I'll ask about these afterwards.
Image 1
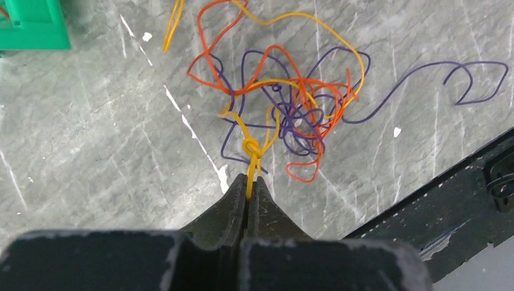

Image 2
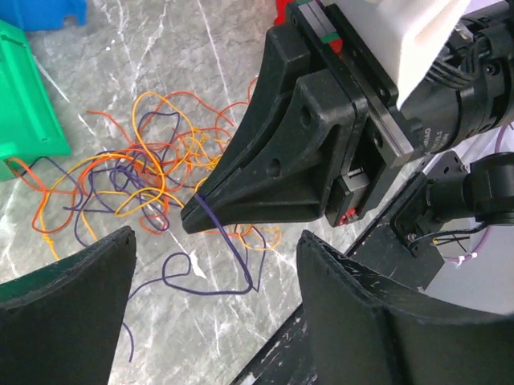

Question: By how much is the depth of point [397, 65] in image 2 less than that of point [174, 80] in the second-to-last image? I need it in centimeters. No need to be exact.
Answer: 13 cm

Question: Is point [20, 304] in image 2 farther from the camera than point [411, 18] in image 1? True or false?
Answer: false

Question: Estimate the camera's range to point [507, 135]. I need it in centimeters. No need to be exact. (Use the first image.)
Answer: around 33 cm

